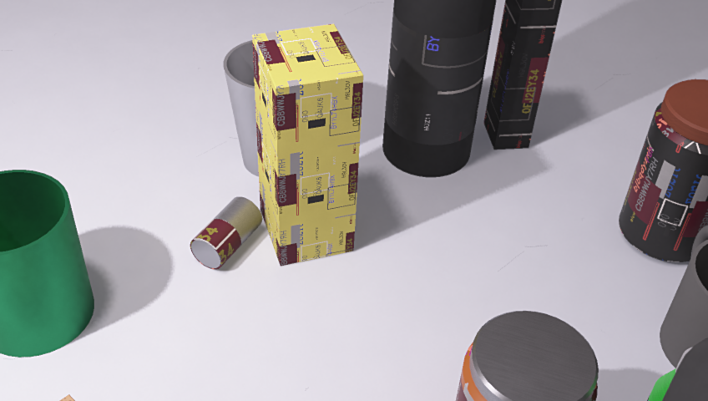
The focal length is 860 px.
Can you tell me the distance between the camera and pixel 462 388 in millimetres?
567

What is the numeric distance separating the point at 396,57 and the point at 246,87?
0.14m

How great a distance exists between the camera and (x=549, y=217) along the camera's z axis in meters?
0.80

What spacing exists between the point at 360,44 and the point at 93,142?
328 mm

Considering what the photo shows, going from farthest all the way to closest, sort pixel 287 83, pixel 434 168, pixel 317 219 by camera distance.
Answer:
pixel 434 168, pixel 317 219, pixel 287 83

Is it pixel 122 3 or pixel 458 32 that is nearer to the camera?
pixel 458 32

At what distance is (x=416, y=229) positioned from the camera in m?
0.78

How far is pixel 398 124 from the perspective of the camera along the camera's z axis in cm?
80.5

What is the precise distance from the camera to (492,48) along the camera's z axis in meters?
1.00

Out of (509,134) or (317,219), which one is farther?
(509,134)

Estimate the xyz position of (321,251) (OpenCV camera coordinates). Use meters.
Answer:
(-0.028, 0.043, 0.739)

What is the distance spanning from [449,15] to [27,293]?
39.2cm

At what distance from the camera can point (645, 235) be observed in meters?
0.75

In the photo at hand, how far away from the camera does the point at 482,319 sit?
0.70 metres

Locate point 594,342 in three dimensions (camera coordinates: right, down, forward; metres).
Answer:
(0.193, 0.113, 0.689)

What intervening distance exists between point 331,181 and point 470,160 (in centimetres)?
21.2

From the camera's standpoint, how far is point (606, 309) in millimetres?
715

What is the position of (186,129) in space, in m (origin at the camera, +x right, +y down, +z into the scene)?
(-0.169, -0.072, 0.870)

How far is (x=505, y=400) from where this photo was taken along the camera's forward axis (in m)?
0.53

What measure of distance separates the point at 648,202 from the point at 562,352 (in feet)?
0.75

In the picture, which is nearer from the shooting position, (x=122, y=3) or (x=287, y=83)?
(x=287, y=83)

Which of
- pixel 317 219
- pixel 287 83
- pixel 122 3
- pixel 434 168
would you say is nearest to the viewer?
pixel 287 83

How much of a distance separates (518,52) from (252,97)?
9.67 inches
